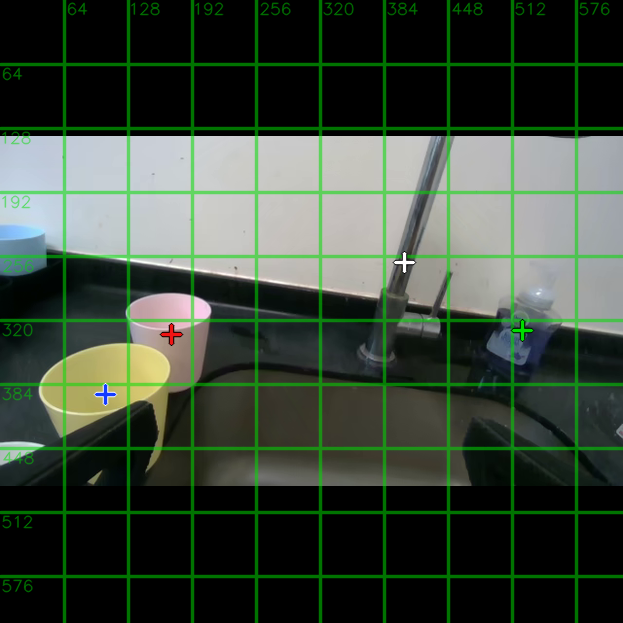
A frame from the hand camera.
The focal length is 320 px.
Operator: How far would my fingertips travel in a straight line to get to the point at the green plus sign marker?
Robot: 44.5 cm
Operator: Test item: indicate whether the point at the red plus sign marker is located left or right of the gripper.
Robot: left
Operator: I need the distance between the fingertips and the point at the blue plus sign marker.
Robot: 22.0 cm
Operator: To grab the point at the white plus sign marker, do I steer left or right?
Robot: right
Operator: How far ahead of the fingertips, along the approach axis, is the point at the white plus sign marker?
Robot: 29.7 cm
